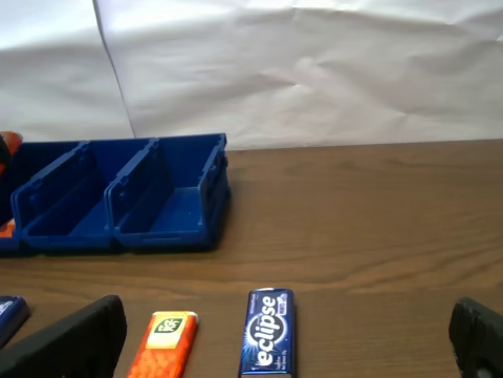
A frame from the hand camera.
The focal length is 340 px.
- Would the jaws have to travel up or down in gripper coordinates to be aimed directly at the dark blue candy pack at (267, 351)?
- You'd move down.
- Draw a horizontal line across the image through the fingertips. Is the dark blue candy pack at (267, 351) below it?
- Yes.
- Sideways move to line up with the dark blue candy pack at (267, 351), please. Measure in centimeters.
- About 2 centimeters left, I think.
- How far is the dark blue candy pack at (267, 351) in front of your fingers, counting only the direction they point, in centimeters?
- 9 centimeters or so.
